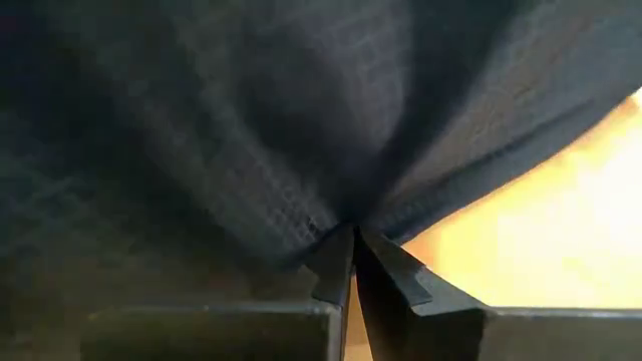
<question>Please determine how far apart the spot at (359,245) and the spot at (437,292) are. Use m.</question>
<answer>Roughly 0.030 m.</answer>
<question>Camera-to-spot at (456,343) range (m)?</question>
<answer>Roughly 0.043 m from the viewpoint.</answer>
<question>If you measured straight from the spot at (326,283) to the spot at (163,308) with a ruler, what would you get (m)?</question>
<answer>Best guess: 0.036 m.</answer>
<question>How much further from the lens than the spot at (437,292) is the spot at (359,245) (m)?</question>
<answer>0.028 m farther.</answer>
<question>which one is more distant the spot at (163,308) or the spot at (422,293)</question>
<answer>It would be the spot at (422,293).</answer>
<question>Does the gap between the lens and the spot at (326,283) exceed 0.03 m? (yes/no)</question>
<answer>Yes</answer>
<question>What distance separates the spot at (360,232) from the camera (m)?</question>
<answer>0.094 m from the camera.</answer>
